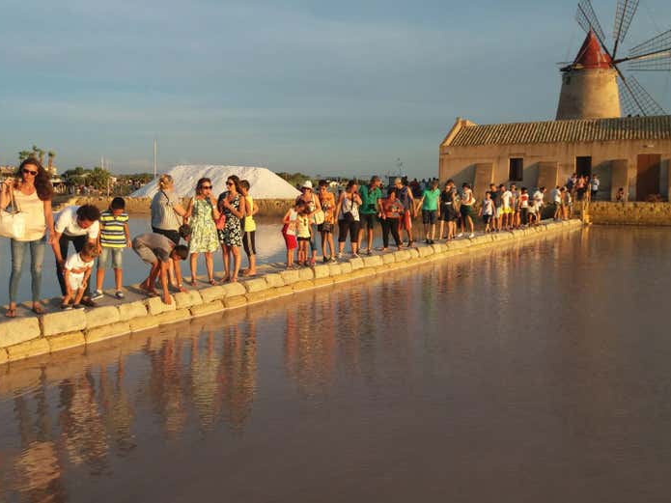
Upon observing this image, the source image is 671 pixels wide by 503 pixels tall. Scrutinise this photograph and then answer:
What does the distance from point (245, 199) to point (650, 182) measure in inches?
1054

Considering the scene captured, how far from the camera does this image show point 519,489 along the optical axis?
11.7 ft

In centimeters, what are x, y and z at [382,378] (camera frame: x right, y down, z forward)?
(40, 107, 553)

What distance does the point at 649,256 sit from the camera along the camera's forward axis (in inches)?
623

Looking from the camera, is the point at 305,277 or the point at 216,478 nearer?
the point at 216,478

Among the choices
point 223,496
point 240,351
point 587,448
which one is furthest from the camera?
point 240,351

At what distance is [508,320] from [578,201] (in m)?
23.0

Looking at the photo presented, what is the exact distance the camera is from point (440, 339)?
7.02 metres

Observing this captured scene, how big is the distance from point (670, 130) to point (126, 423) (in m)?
32.2

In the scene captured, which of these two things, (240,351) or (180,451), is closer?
(180,451)

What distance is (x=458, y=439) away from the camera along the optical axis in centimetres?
421

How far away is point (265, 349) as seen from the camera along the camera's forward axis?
6.52 metres

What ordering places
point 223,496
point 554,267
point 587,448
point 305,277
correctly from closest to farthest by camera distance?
point 223,496
point 587,448
point 305,277
point 554,267

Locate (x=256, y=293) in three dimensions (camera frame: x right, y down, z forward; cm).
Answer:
(-113, 60, 938)

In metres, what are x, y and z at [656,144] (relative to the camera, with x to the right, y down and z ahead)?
(14.85, -4.97, 30.79)

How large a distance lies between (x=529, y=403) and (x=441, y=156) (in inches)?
1259

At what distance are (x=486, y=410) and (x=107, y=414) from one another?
8.83 feet

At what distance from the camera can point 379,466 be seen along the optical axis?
3.80 metres

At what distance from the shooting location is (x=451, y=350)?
21.4 ft

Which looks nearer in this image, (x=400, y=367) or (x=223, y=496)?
(x=223, y=496)

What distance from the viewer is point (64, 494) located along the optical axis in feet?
11.2

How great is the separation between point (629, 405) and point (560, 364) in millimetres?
1164

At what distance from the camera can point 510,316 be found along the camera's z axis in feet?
27.4
